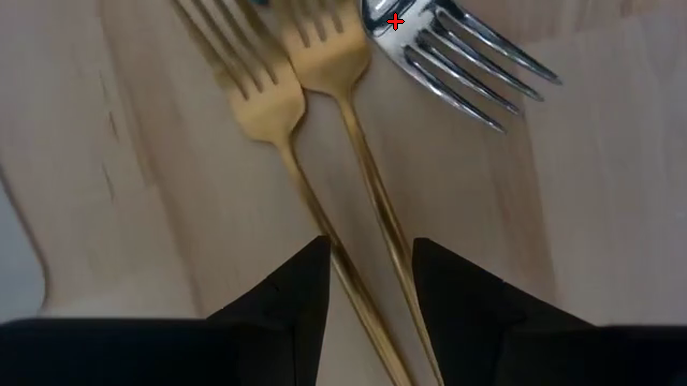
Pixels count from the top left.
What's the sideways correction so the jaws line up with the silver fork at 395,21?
right 6mm
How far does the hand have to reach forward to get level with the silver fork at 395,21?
27mm
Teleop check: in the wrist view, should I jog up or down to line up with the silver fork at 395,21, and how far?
up 70mm
